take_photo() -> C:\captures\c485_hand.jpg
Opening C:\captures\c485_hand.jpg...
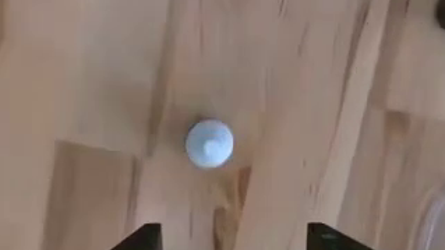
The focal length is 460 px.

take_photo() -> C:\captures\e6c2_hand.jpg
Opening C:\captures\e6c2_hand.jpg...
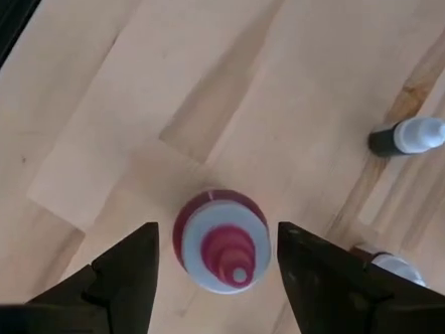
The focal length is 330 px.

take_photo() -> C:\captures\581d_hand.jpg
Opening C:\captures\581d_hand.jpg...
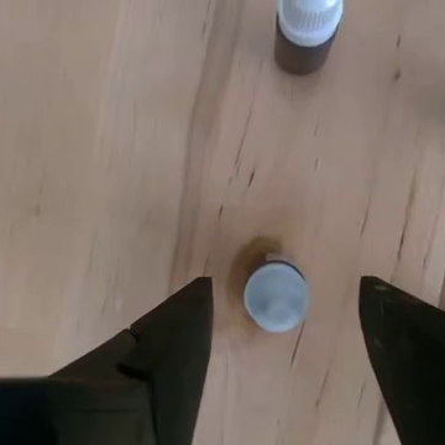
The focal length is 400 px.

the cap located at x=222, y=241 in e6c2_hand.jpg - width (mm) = 15
